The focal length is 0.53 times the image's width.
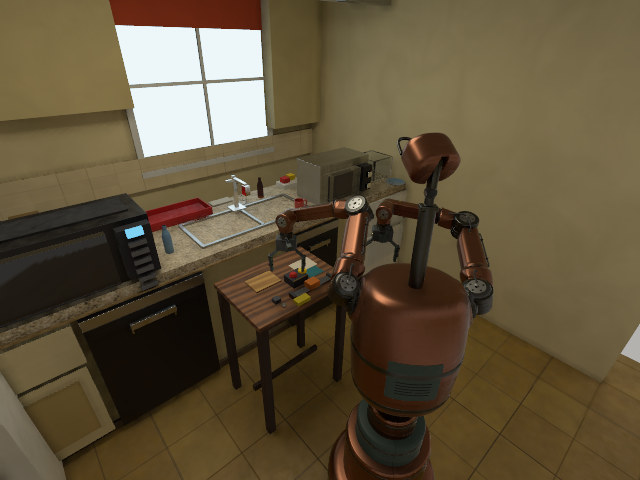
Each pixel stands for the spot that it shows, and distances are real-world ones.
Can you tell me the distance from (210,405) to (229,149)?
2.127 meters

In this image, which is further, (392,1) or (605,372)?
(392,1)

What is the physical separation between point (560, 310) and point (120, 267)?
9.072ft

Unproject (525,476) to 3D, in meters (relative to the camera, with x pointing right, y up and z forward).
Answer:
(1.094, -1.259, 1.846)

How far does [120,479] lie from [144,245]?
1235 millimetres

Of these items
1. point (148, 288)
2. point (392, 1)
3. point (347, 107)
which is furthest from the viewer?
point (347, 107)

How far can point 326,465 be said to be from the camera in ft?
6.156

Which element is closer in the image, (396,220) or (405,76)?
(405,76)

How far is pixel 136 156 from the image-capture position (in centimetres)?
271.5

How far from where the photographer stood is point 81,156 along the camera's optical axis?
8.120 ft

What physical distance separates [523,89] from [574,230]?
3.081ft

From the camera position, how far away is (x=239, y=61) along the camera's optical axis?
9.689 feet

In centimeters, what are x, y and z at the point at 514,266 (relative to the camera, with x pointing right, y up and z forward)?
(143.2, -19.5, 255.4)

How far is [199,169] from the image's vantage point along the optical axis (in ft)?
10.049

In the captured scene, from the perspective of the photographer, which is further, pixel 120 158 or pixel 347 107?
pixel 347 107

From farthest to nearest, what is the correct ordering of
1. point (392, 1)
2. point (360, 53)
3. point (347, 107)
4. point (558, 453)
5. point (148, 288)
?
point (347, 107), point (360, 53), point (392, 1), point (558, 453), point (148, 288)

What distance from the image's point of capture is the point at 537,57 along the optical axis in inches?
80.46

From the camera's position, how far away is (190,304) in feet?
6.507

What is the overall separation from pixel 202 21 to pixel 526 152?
250.6 cm

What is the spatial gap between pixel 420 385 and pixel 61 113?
8.391ft

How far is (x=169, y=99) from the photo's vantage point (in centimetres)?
270.4

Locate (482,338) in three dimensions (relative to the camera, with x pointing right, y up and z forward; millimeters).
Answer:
(1265, -767, 2699)

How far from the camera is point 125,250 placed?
1.633m
